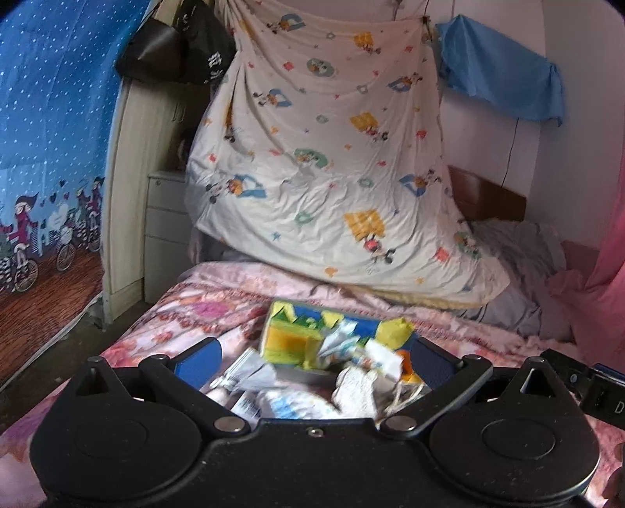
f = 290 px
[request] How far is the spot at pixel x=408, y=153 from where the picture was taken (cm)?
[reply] 103.6 centimetres.
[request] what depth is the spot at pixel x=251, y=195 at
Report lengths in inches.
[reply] That's 31.5 inches.
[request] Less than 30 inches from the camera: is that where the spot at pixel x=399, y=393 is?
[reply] Yes
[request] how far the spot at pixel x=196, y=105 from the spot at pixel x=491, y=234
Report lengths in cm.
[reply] Estimated: 155.8 centimetres.
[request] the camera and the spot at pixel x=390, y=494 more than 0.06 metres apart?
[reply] No
